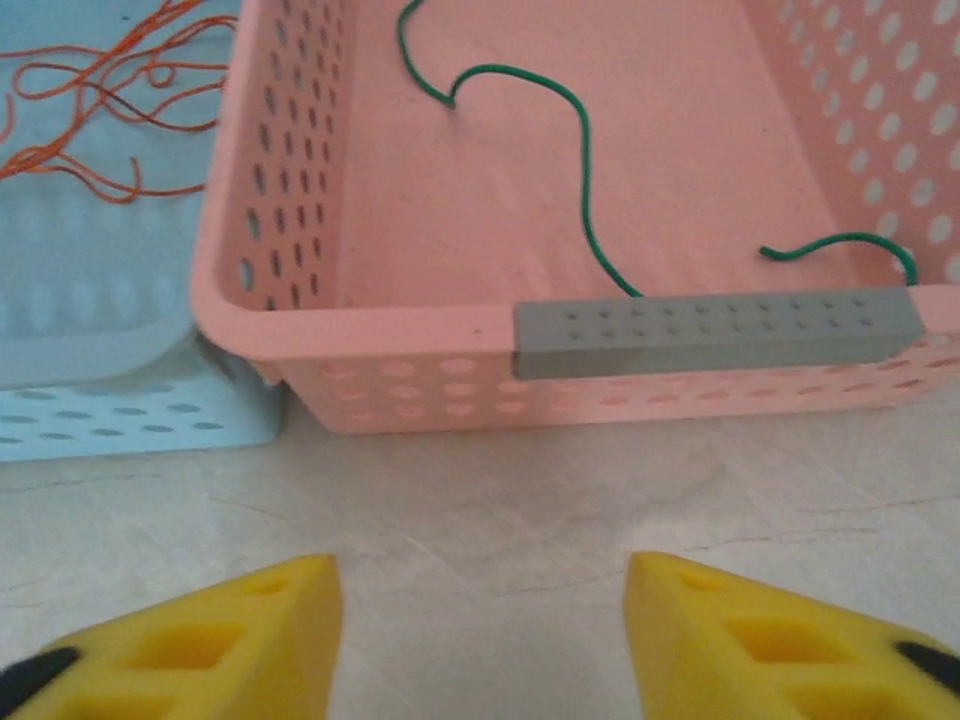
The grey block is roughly 15 millimetres across.
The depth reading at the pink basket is 228 millimetres.
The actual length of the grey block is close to 78 millimetres.
